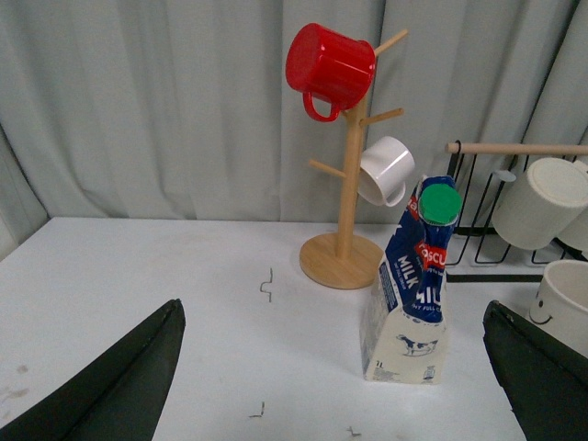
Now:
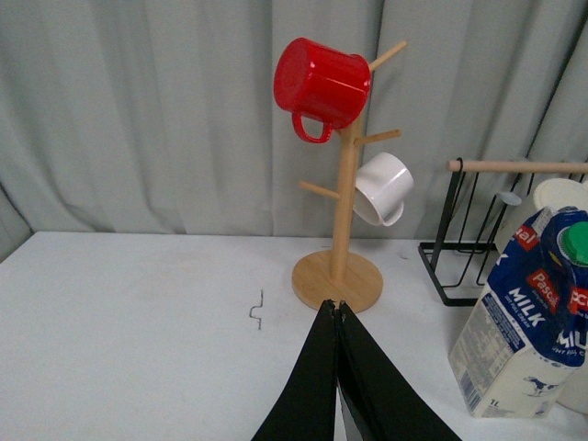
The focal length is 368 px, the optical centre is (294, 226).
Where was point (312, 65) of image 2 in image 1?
[322, 48]
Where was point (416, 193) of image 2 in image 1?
[417, 178]
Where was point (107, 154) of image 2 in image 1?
[124, 140]
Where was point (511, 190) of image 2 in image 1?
[507, 171]
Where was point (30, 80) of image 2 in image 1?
[55, 68]
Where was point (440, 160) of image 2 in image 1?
[440, 145]
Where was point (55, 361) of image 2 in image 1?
[78, 329]
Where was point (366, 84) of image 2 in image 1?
[371, 67]
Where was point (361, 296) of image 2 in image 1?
[366, 272]
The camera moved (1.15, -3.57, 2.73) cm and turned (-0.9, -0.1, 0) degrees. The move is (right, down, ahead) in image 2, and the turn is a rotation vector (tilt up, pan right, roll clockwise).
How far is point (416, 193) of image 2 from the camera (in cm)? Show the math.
Same point in image 1: (417, 178)
Lens distortion: small
Corrected for the turn = (417, 178) rotated by (0.9, 0.1, 0) degrees = (418, 172)
Shift in y = 172 - 193 = -21 px
Pixels from centre = 172 - 226 = -54 px
Depth = (focal length × move down - pixels from centre × move ahead) / shift = (368 × (-3.57) - (-54) × 2.73) / (-21) = (-1313.76 - (-147.42)) / (-21) = -1166.34 / (-21) = 55.5 cm
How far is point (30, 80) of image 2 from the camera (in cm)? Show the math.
Same point in image 1: (55, 68)
Lens distortion: small
Corrected for the turn = (55, 68) rotated by (0.9, 0.1, 0) degrees = (54, 61)
Shift in x = 54 - 30 = 24 px
Pixels from centre = 54 - 294 = -240 px
Depth = (focal length × move right - pixels from centre × move ahead) / shift = (368 × 1.15 - (-240) × 2.73) / 24 = (423.2 - (-655.2)) / 24 = 1078.4 / 24 = 44.9 cm
